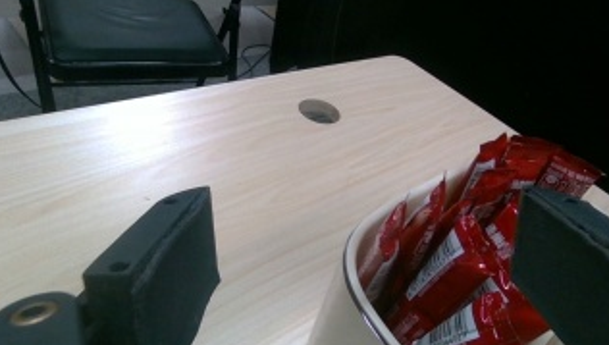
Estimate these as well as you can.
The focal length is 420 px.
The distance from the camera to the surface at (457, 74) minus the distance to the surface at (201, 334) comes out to 89cm.
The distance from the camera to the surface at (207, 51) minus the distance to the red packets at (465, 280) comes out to 89cm.
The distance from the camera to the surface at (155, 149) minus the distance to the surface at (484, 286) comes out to 23cm.
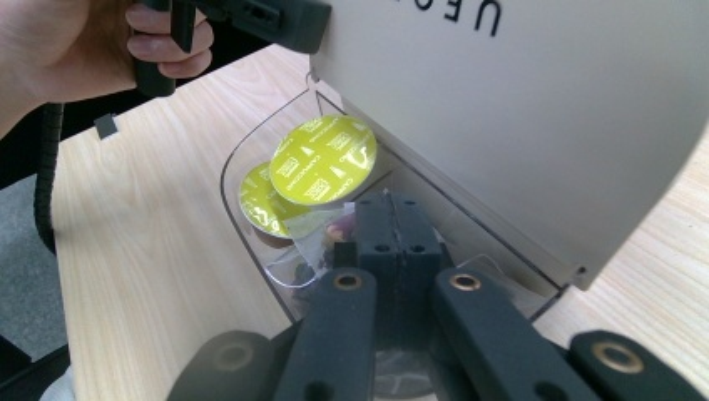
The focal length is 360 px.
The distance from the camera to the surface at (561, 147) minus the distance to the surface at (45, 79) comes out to -11cm.
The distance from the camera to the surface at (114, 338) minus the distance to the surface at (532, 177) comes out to 15cm.
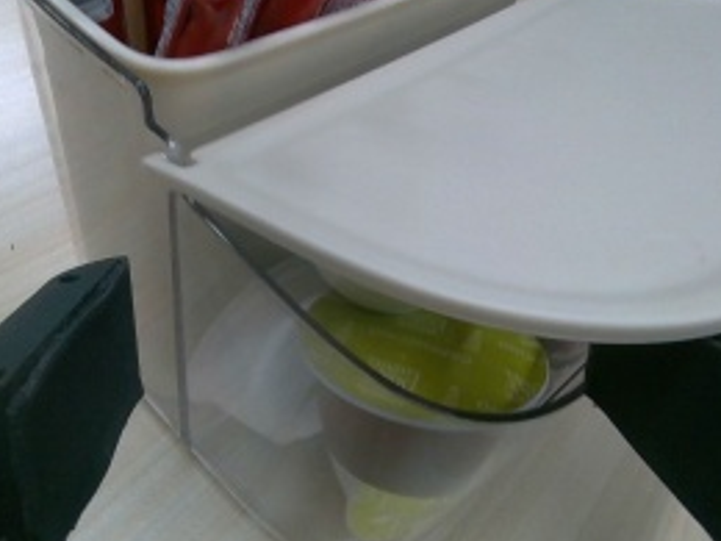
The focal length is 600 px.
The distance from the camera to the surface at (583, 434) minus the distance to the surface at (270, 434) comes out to 7cm.
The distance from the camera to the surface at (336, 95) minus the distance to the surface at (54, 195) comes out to -13cm.
